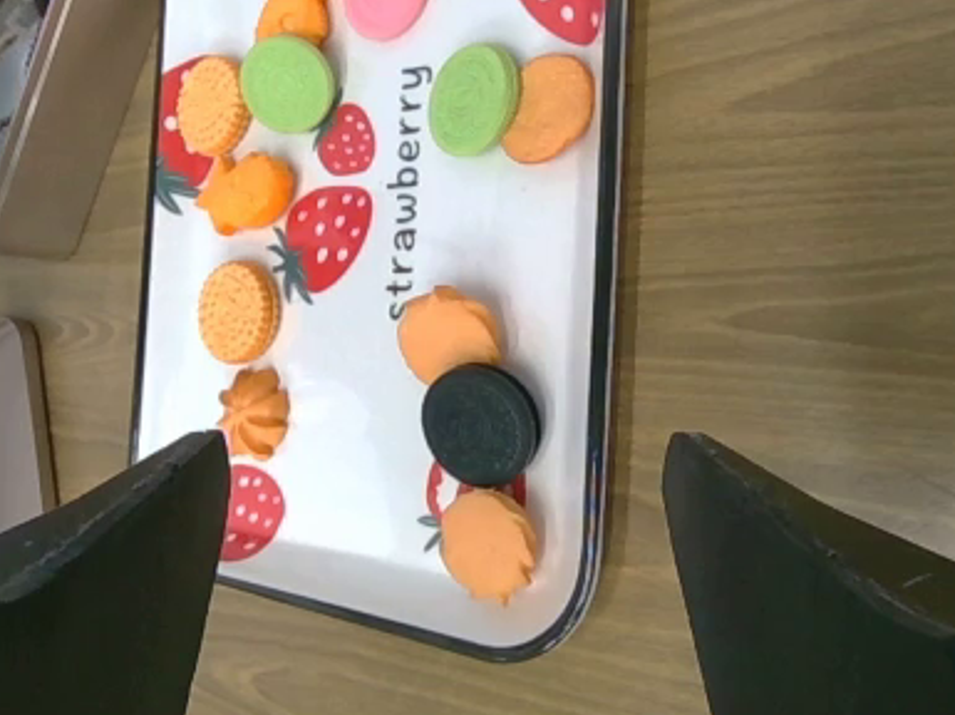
Suppose the wrist-camera picture is spun 180 degrees. Of the orange cookie @ (241, 306) or the green cookie @ (291, 85), which ends up closer to the image's top? Format: JSON
=> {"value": "the orange cookie"}
Suppose you tipped the photo onto its side so its top edge faced right. Which of the green cookie @ (291, 85) or the orange cookie @ (241, 306) would sit nearer the left edge? Format: JSON
=> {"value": "the orange cookie"}
If the black cookie @ (477, 413) and the green cookie @ (291, 85) traded places, would the black cookie @ (477, 413) end up to the right or left of the green cookie @ (291, 85)? Format: JSON
=> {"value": "left"}
In a swap of the black cookie @ (477, 413) and the orange cookie @ (241, 306), is the orange cookie @ (241, 306)'s trip across the image toward the left or right? Format: JSON
=> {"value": "right"}
To slide the green cookie @ (291, 85) to the horizontal centre of the photo, which way should it move, left or right? Format: JSON
=> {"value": "right"}
